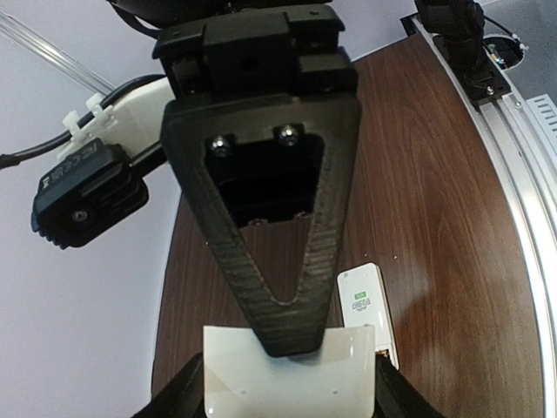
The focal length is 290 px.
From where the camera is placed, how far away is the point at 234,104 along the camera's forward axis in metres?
0.087

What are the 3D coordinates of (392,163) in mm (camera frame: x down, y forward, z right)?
(-80, 406, 157)

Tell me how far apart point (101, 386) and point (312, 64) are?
703mm

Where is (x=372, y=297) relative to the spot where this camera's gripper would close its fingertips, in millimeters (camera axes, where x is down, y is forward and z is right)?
(41, 236, 101)

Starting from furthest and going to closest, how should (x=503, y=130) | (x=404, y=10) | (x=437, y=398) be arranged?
1. (x=404, y=10)
2. (x=503, y=130)
3. (x=437, y=398)

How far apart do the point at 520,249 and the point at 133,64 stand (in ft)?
2.820

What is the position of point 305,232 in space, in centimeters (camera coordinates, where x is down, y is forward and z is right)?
(2.3, 45.4, 2.9)

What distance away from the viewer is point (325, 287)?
7.5 cm

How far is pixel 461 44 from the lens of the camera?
1.036ft

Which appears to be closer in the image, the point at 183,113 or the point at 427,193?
the point at 183,113

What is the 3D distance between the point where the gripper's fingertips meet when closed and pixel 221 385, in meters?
0.026

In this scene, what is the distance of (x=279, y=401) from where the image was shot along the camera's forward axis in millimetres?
74

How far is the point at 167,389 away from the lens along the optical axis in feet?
0.217

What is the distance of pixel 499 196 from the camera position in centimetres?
29.0

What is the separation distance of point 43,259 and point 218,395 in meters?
0.625

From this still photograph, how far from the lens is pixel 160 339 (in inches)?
22.97

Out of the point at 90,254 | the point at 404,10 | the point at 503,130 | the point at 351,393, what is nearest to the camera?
the point at 351,393

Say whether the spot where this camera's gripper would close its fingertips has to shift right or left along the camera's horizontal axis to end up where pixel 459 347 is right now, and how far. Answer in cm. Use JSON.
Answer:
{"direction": "right", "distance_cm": 18.7}

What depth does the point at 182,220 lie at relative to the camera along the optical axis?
27.95 inches

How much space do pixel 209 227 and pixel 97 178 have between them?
57mm

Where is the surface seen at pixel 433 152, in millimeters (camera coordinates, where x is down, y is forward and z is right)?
(-91, 369, 207)

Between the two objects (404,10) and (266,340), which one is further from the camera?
(404,10)

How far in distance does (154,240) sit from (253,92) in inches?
27.99

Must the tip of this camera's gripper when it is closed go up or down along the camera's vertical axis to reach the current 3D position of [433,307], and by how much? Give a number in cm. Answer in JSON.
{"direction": "down", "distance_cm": 4.9}

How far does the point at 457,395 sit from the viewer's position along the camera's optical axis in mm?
235

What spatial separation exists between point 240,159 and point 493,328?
1.020ft

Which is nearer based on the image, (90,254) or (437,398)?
(437,398)
